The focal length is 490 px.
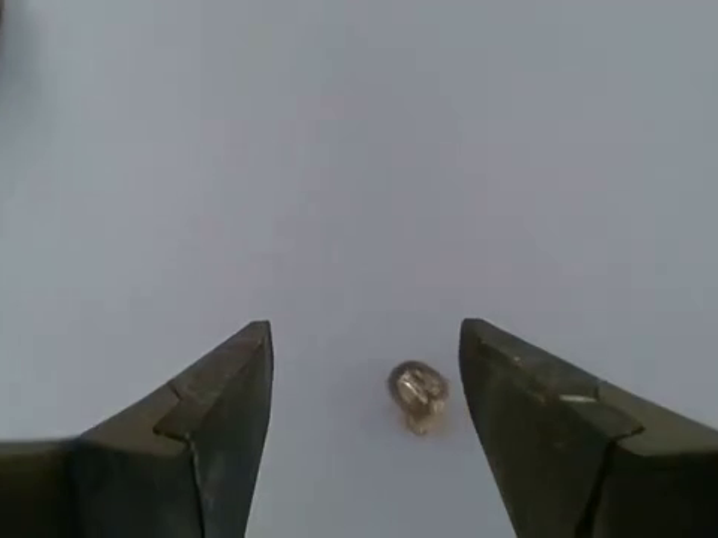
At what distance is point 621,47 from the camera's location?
0.679 feet

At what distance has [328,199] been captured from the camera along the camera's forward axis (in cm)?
21.0

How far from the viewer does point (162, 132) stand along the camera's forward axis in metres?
0.232

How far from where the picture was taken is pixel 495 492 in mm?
173

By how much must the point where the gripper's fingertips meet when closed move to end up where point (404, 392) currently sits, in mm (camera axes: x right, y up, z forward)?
(15, -27, 69)

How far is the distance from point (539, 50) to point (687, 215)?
89mm

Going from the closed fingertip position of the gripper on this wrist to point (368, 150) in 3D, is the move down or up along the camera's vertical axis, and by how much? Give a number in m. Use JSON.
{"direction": "up", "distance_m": 0.069}

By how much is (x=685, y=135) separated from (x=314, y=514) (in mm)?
199

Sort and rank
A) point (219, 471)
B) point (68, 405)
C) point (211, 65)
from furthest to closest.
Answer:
point (211, 65) > point (68, 405) > point (219, 471)

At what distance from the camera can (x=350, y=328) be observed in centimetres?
19.5

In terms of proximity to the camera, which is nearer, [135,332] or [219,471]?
[219,471]

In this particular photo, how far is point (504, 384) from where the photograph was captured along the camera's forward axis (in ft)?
0.283

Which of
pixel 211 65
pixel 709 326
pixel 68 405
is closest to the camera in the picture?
pixel 709 326

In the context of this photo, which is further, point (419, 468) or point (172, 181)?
point (172, 181)

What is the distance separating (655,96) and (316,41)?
146 mm

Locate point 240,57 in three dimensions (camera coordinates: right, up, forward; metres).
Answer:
(-0.059, 0.105, 0.236)

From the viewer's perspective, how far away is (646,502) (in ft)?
0.184

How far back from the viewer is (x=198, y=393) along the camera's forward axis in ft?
0.230

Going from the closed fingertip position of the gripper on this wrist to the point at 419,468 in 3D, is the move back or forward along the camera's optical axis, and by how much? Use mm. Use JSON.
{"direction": "forward", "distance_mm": 68}

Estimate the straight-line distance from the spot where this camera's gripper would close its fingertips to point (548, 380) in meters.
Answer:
0.043

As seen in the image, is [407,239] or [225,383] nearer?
[225,383]

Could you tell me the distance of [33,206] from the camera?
0.234 meters

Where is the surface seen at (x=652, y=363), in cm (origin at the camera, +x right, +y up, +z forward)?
(10.1, -3.3, 17.6)

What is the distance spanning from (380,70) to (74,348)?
0.617 feet

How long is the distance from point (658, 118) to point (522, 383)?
0.166 m

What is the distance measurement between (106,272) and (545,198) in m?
0.193

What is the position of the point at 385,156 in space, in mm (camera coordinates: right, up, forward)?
(11, 49, 211)
